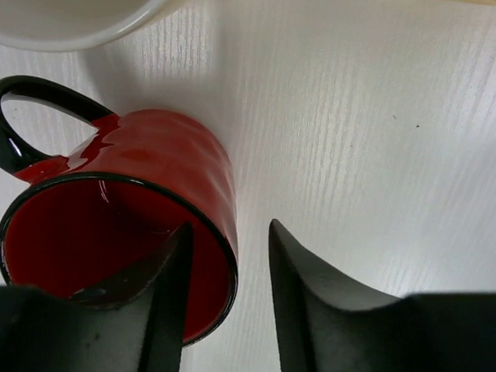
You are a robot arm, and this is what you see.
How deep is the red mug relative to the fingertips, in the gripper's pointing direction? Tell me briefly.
3.1 centimeters along the approach axis.
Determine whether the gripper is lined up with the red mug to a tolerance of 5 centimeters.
No.
